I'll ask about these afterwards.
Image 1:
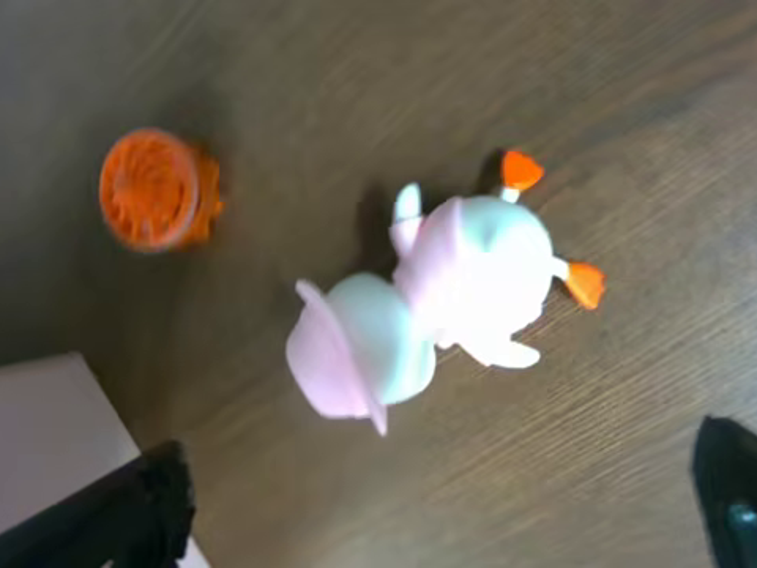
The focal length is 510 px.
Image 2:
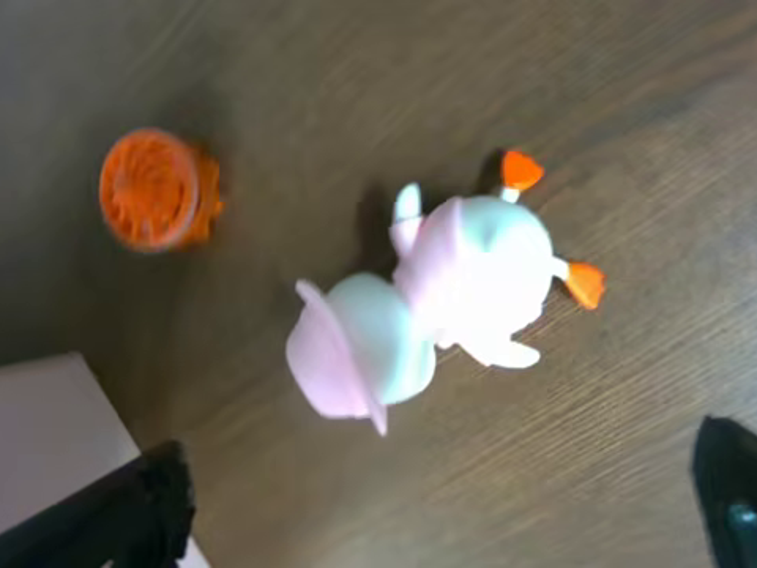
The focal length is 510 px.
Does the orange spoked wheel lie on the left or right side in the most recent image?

Left.

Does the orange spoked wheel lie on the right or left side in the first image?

Left.

